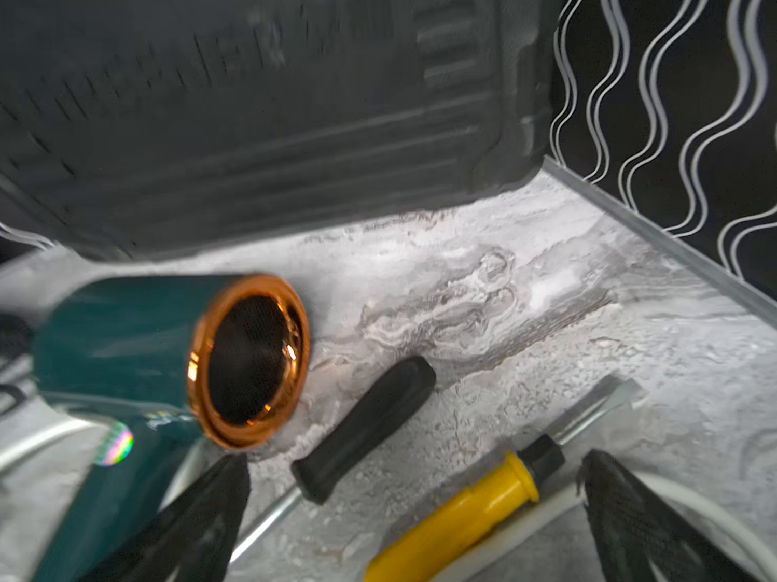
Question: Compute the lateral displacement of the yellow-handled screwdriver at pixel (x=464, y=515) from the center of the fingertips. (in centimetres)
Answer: Approximately 1.2 cm right.

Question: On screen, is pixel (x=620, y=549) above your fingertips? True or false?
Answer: False.

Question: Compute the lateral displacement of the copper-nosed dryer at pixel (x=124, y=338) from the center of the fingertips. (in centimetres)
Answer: Approximately 12.7 cm left.

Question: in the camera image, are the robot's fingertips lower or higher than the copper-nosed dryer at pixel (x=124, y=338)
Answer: The robot's fingertips are lower in the camera image.

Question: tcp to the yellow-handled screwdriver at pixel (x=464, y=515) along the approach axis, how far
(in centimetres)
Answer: 1.8 cm from the fingertips.

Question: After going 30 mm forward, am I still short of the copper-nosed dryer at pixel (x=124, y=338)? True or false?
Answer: true

